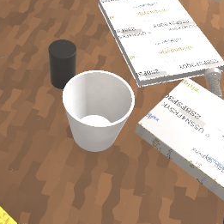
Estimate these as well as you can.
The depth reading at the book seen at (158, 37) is 54.6 centimeters.
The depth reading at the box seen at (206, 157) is 40.6 centimeters.
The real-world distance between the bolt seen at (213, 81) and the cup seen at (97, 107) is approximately 18.7 centimeters.
